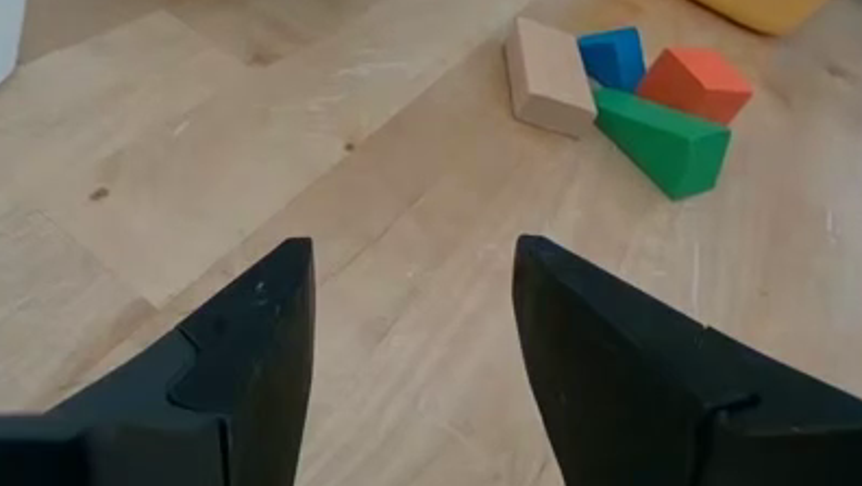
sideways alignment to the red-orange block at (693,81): 5.3 inches right
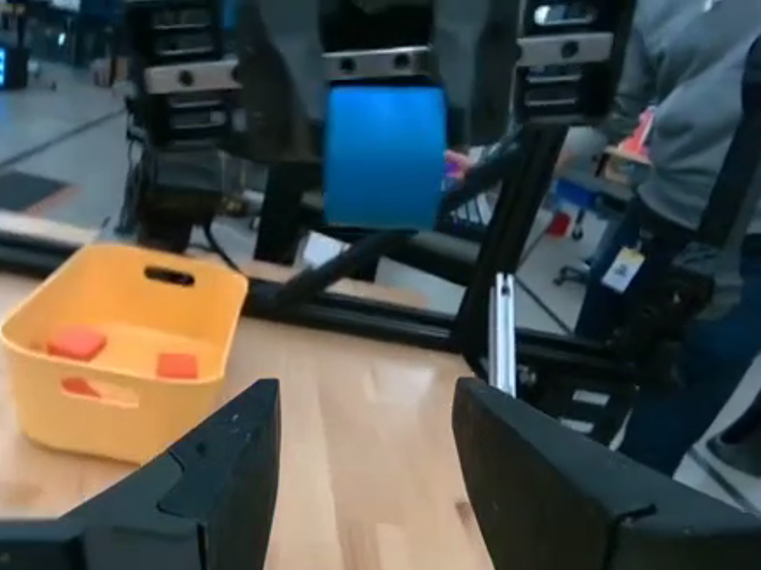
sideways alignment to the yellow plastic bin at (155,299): 6.1 inches left
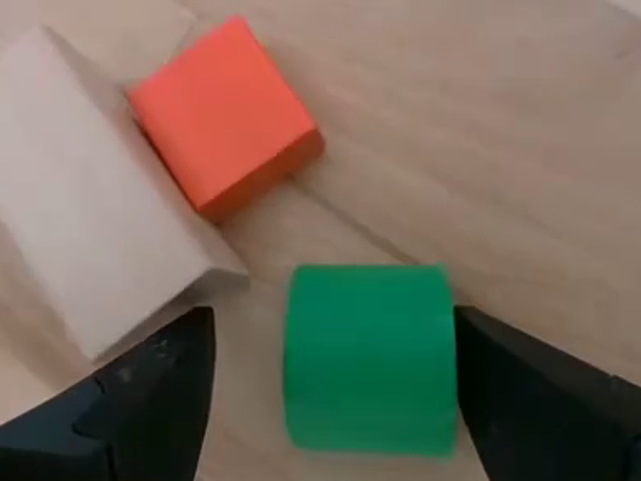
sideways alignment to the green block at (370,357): 0.2 inches right
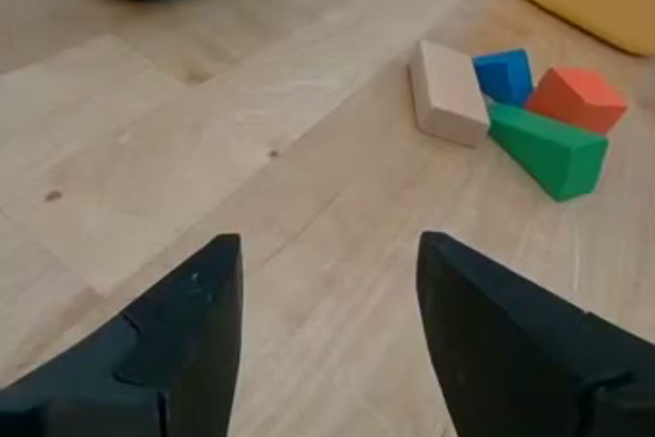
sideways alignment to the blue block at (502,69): 4.3 inches right
